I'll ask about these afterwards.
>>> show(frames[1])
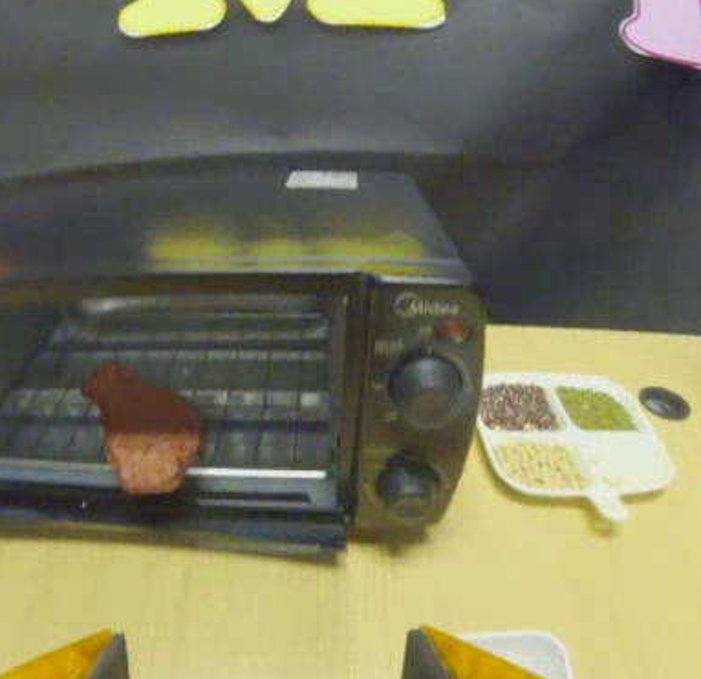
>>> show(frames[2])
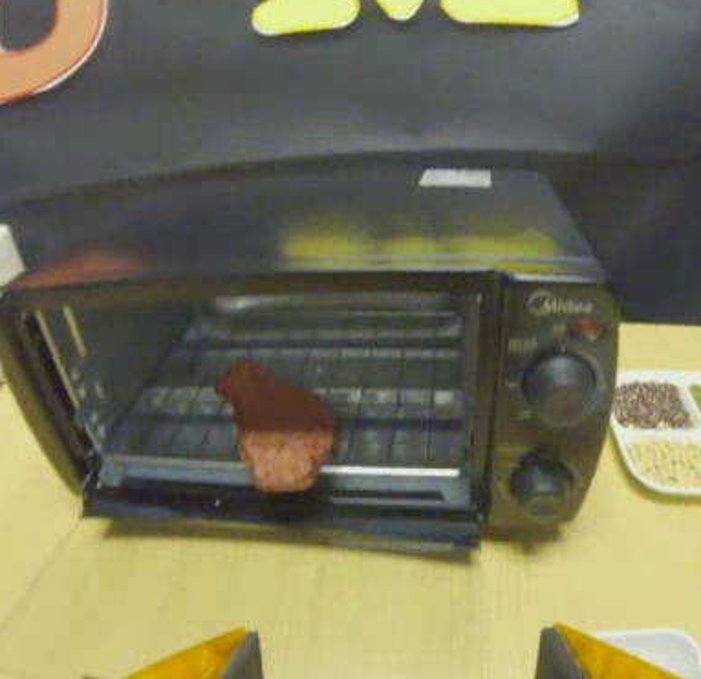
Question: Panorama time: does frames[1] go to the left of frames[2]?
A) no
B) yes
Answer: A

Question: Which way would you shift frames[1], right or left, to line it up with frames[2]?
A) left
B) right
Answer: B

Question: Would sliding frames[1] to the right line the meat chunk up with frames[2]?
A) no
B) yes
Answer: B

